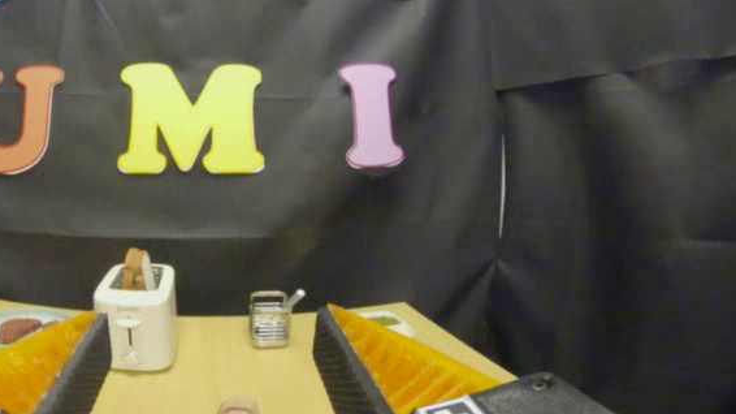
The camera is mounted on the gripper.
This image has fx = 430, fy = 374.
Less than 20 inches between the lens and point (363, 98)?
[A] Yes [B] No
[B]
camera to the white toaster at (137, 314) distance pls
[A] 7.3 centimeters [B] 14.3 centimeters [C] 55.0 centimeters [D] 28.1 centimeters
[C]
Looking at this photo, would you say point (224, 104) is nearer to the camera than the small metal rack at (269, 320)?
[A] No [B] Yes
[A]
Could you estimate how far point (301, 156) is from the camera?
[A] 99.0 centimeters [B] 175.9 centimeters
[A]
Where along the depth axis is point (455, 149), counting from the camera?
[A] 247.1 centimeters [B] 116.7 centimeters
[B]
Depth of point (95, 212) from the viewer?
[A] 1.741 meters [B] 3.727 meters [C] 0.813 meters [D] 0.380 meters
[C]
